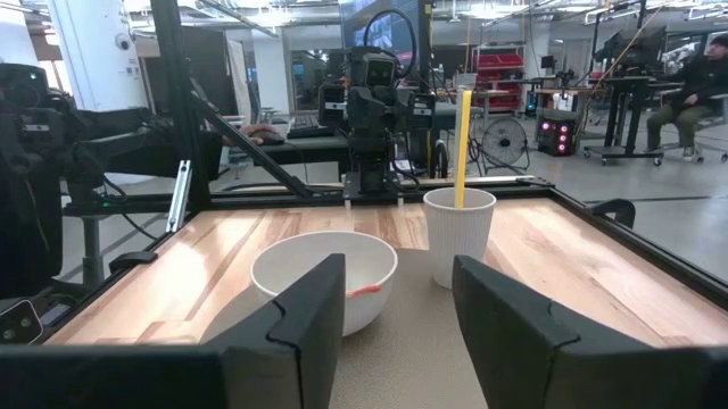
Input: Camera-to-pixel (668,241) range?
[A] 433 centimetres [B] 133 centimetres [C] 240 centimetres
Output: C
Input: Give me the depth of pixel (457,64).
[A] 270 centimetres [B] 489 centimetres
Output: B
Input: From the camera, how far is pixel (536,166)?
[A] 785 centimetres [B] 418 centimetres [C] 1476 centimetres [D] 2774 centimetres
Output: B
Input: Please report the distance between the lens and pixel (595,178).
[A] 857 centimetres [B] 561 centimetres [C] 367 centimetres
Output: C
Input: Estimate the distance that separates pixel (457,64) and pixel (595,178).
[A] 229 centimetres [B] 117 centimetres
Output: A
